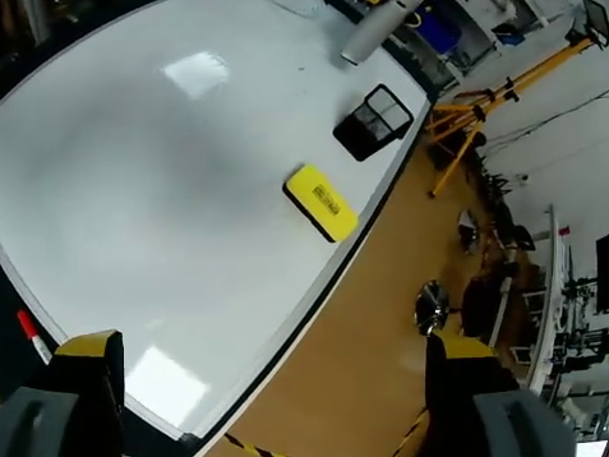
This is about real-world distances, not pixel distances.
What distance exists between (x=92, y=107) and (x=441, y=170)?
2.178 m

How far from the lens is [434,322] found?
152.3cm

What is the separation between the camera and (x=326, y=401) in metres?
1.132

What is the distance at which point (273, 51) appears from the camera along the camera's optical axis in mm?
416

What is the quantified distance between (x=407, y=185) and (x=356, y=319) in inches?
36.49

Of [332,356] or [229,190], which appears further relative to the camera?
[332,356]

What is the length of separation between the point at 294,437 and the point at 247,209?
1.244 meters

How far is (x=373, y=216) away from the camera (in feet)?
1.415

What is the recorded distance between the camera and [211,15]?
0.376m

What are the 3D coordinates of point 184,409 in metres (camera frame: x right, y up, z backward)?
(-0.137, -0.221, -0.248)

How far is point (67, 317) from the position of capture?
0.207 metres

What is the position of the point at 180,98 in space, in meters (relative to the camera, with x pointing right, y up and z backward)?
(-0.173, 0.186, -0.324)

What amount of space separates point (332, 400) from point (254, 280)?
116.4 cm

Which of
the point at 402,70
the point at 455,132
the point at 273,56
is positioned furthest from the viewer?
the point at 455,132

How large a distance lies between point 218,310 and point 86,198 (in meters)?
0.216

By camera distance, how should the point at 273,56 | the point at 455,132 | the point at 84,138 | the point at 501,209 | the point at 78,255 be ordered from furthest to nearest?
the point at 455,132, the point at 501,209, the point at 273,56, the point at 84,138, the point at 78,255

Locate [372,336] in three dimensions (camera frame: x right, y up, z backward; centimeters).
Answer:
(36.8, -56.8, -131.9)

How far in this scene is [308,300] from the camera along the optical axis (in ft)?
1.149

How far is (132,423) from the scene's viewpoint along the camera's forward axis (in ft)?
0.692

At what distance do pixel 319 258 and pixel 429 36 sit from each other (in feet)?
5.775

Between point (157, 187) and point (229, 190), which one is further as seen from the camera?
point (229, 190)

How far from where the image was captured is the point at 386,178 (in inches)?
18.20

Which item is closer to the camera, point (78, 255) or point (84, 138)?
point (78, 255)
